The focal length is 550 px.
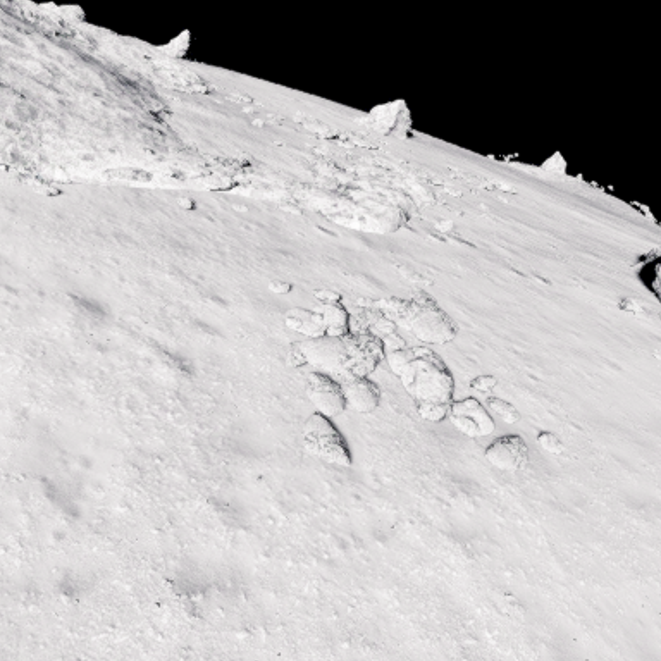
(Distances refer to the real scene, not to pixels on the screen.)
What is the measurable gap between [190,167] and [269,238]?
4043 millimetres

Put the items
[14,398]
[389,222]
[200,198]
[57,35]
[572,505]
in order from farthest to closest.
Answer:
[57,35] > [389,222] > [200,198] > [572,505] > [14,398]

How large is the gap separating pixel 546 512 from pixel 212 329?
288 inches

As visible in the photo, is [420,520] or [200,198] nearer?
[420,520]

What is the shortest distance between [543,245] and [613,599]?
1611 centimetres

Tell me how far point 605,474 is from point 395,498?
16.2ft

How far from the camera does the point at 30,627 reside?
266 inches

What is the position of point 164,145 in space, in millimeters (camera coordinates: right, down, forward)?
(-5687, -6459, 18829)

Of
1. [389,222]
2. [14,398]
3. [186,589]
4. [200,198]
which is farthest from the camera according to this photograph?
[389,222]

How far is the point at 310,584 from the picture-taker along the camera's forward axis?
26.1ft

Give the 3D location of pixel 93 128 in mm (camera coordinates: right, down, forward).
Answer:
(-7333, -6374, 17087)

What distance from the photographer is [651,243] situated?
96.9 feet

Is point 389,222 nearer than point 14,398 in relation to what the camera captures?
No

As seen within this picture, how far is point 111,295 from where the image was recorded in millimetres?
11635

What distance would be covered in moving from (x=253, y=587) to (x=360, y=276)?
9273mm

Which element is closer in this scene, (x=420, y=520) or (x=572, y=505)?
(x=420, y=520)

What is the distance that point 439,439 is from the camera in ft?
35.7

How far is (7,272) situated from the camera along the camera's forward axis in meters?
11.3

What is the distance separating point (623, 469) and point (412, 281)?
7.14m

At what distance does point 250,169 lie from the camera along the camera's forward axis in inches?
779

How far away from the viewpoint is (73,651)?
668 cm

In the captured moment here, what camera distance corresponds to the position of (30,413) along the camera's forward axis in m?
8.87

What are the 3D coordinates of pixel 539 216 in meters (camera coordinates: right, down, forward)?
(10.63, -5.85, 26.76)
